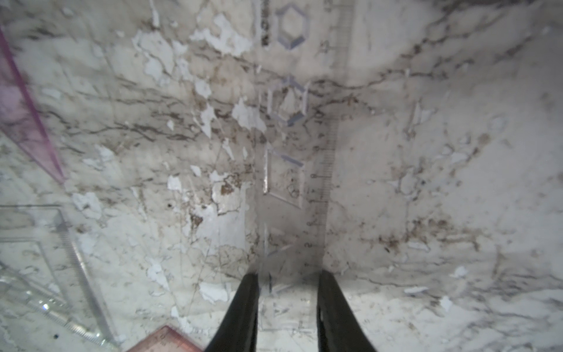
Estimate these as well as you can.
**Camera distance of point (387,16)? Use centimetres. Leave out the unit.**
6.2

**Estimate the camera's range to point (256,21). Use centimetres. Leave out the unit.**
6.2

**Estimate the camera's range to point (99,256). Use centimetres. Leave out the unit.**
9.0

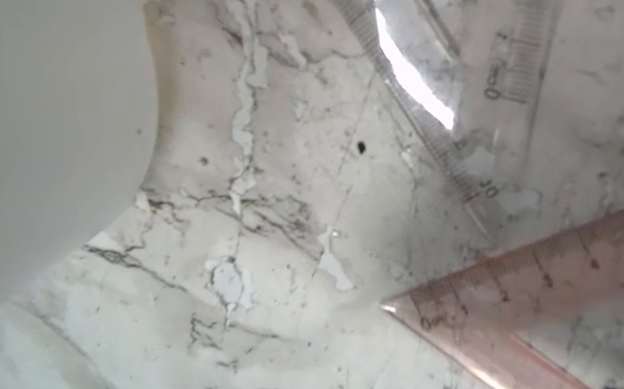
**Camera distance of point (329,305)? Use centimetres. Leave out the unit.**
13.1

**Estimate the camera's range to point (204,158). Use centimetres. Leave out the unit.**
13.2

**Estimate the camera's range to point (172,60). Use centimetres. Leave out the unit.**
12.5

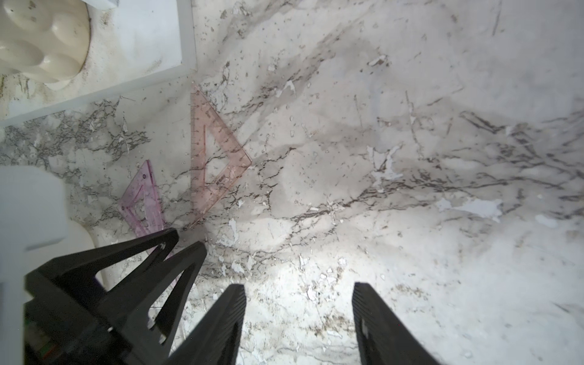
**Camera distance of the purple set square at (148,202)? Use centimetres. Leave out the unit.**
20.8

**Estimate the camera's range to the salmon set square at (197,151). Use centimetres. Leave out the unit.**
18.2

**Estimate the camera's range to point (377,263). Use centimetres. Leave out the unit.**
14.2

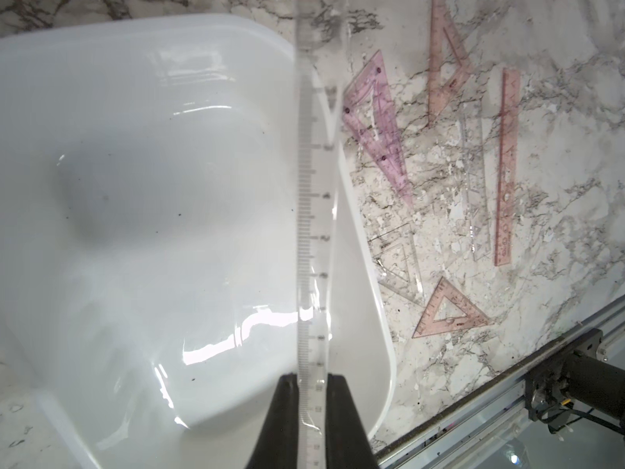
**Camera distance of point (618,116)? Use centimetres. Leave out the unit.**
41.8

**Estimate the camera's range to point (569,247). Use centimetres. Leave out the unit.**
39.6

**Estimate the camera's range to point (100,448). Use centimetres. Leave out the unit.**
13.8

